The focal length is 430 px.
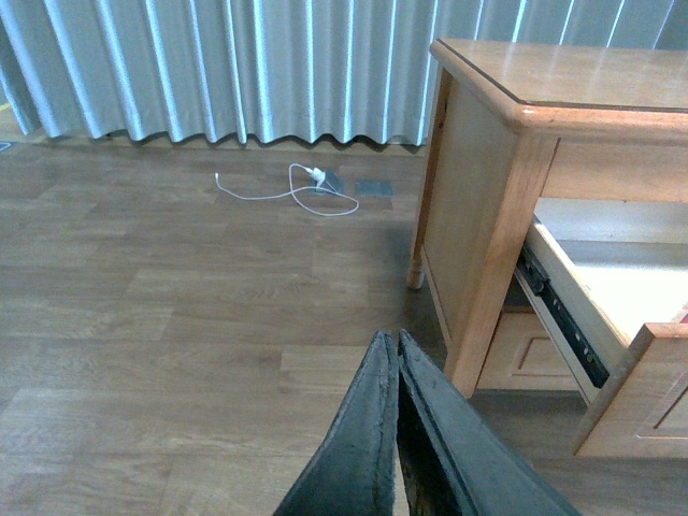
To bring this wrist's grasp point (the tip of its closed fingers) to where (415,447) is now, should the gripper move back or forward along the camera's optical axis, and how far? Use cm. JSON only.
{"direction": "back", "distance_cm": 2.6}

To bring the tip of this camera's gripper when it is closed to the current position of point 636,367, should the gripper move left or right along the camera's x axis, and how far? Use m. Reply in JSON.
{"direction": "right", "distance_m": 0.188}

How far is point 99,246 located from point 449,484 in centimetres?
118.4

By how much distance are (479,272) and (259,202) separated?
92.1cm

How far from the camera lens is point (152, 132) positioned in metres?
1.61

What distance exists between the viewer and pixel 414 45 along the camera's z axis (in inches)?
57.95

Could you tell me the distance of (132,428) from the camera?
2.178 feet

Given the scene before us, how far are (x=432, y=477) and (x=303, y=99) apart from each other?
1.62m

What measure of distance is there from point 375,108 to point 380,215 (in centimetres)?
55.2

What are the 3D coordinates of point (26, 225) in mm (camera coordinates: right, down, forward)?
(-841, -104, 1126)

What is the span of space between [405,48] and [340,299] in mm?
1011

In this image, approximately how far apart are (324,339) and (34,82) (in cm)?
141.5

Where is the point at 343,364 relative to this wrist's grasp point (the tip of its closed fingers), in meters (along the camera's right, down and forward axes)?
(-0.011, 0.166, 0.687)

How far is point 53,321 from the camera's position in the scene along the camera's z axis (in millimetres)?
849

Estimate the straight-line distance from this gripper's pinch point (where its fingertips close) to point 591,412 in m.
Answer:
0.31

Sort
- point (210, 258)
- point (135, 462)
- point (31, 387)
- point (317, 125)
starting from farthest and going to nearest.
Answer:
1. point (317, 125)
2. point (210, 258)
3. point (31, 387)
4. point (135, 462)

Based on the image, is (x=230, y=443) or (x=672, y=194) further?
(x=230, y=443)

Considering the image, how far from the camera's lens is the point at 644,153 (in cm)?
39.8

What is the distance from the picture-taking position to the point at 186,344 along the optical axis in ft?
2.68

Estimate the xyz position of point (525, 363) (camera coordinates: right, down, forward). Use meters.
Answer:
(0.243, 0.133, 0.573)

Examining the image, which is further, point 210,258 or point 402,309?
point 210,258

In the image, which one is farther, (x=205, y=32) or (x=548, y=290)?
(x=205, y=32)

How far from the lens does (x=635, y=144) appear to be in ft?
1.28

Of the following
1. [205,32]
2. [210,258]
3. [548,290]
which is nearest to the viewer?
[548,290]

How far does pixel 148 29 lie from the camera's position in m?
1.36

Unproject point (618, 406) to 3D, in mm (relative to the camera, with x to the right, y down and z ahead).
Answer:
(202, 104, 311)

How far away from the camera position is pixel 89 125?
1.54 m
